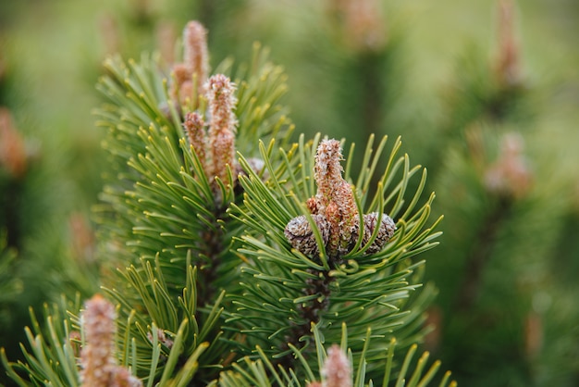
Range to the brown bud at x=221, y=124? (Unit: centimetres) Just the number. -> 31.1
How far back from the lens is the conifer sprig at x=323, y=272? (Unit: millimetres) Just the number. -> 300
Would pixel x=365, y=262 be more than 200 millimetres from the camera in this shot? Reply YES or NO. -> YES.
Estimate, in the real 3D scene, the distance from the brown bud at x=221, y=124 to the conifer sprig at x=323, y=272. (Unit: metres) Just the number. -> 0.070
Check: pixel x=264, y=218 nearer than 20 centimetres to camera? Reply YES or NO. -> NO.
